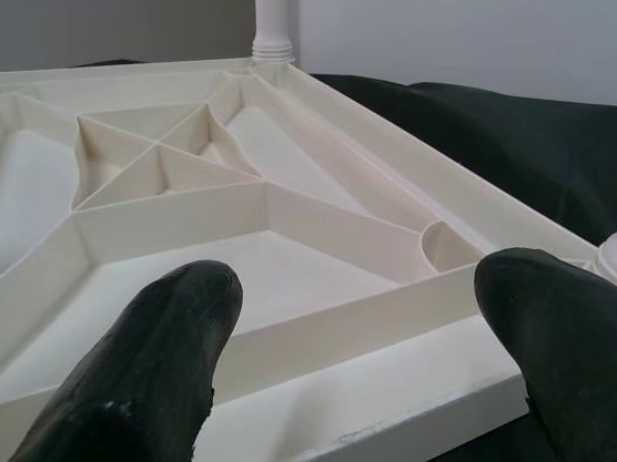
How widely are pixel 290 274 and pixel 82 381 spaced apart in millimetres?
160

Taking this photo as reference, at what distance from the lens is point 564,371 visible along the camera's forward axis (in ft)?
0.232

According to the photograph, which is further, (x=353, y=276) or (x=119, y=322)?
(x=353, y=276)

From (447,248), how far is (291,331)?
0.325ft

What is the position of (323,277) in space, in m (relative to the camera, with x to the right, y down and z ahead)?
(0.007, 0.022, 0.217)

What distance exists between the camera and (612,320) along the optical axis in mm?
65

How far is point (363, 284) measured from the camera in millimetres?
212

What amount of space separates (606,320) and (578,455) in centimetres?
2.1

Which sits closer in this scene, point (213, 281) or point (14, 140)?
point (213, 281)

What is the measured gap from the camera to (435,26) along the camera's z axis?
1.609ft

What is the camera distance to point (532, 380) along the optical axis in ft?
0.268

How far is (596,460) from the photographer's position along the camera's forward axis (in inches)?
2.53

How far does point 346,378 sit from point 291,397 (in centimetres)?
2.1

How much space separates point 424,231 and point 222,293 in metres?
0.133

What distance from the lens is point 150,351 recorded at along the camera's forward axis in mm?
66

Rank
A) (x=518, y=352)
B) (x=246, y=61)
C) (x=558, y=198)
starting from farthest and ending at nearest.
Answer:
(x=246, y=61) → (x=558, y=198) → (x=518, y=352)

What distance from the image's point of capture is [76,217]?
0.700 ft

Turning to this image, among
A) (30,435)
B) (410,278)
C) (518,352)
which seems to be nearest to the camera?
(30,435)

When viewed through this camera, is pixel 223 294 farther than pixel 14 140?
No

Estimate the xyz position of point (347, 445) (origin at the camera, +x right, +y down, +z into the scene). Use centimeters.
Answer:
(0.9, 5.1, 10.7)

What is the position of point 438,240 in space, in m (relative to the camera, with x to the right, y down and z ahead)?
(0.063, 0.005, 0.216)

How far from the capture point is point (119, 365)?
0.205 ft
